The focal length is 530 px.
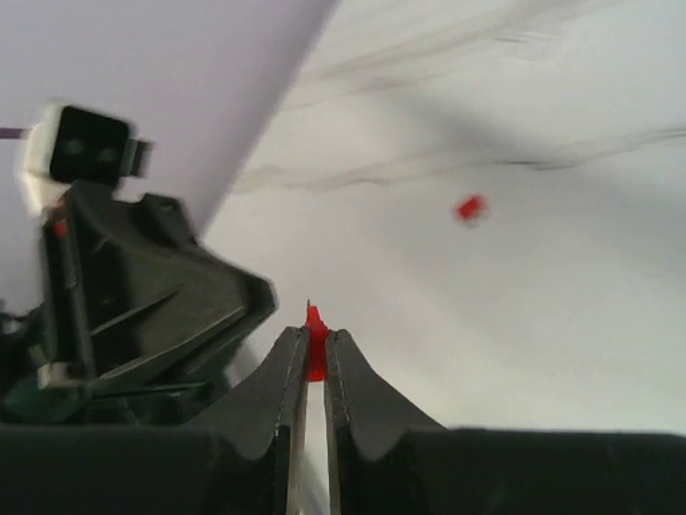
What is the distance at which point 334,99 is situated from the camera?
562mm

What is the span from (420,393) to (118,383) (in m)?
0.208

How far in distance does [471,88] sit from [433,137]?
4.5 cm

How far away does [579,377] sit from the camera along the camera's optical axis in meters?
0.281

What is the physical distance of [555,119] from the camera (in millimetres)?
346

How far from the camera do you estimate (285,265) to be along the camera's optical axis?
20.86 inches

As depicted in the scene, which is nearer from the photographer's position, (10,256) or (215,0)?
(215,0)

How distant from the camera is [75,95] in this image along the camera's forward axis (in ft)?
2.009

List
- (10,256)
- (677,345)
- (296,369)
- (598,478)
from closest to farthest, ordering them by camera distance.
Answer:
(598,478)
(296,369)
(677,345)
(10,256)

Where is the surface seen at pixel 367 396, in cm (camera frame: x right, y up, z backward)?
(0.4, -2.5, -9.2)

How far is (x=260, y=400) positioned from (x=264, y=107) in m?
0.660

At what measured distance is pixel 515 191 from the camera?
0.351 meters

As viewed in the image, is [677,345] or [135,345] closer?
[135,345]

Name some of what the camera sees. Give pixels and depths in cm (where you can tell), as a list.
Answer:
- loose red fuse (471,205): 37.2 cm
- small red fuse (313,325)

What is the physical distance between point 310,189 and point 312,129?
0.079 m

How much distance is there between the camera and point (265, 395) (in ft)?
0.302

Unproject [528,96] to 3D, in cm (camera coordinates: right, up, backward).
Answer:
(12.8, 11.0, -36.9)

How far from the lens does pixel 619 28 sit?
0.333 meters
